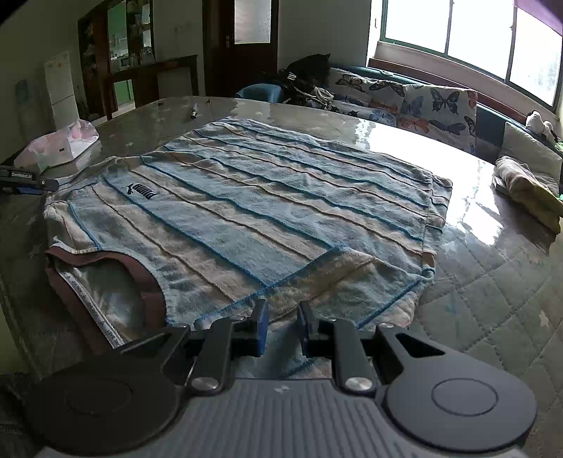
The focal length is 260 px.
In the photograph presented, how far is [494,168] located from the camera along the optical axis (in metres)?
0.428

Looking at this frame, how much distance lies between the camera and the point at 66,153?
0.373 meters

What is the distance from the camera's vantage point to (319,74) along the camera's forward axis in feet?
5.416

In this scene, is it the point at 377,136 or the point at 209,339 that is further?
the point at 377,136

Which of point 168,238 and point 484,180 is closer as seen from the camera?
point 168,238

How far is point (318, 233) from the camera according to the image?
233mm

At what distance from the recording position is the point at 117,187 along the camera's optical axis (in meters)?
0.291

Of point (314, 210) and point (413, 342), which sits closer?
point (413, 342)

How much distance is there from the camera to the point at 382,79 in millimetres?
1561

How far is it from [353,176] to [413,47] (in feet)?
8.800

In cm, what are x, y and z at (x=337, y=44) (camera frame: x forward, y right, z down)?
(161.1, 45.1, -158.4)

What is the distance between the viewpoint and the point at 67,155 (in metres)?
0.376

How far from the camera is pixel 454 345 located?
15.3cm

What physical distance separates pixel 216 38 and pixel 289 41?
0.930m

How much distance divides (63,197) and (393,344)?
0.421m

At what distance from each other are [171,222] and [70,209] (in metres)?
0.162

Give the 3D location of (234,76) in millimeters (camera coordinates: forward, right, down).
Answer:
(2317, -490, -1747)

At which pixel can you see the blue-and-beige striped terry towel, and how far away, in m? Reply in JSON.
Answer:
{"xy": [267, 197], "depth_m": 0.281}

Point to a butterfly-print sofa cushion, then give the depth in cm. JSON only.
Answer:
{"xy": [436, 105], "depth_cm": 137.9}
